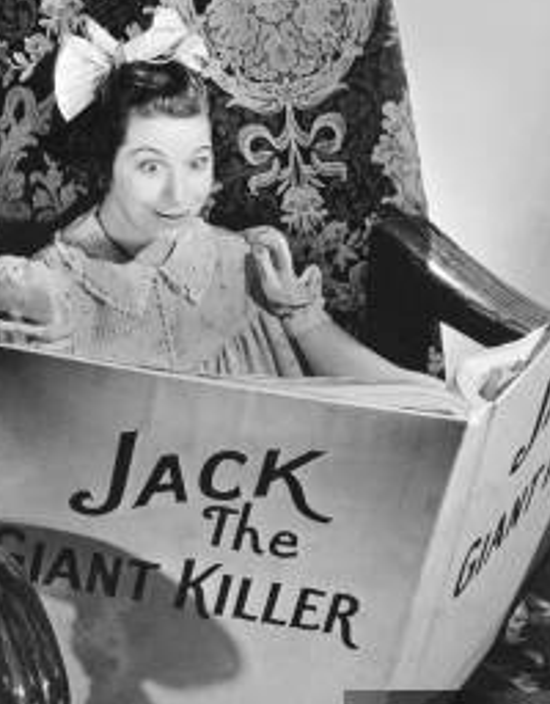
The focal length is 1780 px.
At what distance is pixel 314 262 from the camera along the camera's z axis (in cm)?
124

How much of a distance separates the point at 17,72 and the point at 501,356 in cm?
37

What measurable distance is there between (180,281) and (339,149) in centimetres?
20

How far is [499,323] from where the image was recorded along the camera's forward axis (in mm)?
1214

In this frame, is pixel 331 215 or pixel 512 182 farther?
pixel 512 182

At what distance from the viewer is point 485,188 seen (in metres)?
1.99

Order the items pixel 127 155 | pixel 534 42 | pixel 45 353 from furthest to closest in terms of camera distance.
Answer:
1. pixel 534 42
2. pixel 127 155
3. pixel 45 353

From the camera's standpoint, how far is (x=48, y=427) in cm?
90

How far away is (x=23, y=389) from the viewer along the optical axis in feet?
2.94

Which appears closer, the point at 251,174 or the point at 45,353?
the point at 45,353

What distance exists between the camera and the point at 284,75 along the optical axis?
1.24 metres

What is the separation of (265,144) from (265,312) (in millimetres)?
132

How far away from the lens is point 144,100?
1.11m

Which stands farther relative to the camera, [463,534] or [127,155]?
[127,155]

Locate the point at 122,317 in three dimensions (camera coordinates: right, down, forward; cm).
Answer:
(-9, -2, 110)

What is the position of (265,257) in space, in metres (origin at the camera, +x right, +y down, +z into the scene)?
(-0.01, -0.06, 1.17)

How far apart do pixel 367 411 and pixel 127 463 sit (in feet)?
0.41

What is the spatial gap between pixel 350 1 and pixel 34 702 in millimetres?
630

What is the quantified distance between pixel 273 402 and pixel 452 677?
0.23 metres

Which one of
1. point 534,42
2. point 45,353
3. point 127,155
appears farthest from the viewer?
point 534,42

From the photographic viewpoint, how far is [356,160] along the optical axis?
1257mm

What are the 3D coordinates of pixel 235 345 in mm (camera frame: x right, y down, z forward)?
(-25, -4, 1138)

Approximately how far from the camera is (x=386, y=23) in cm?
127
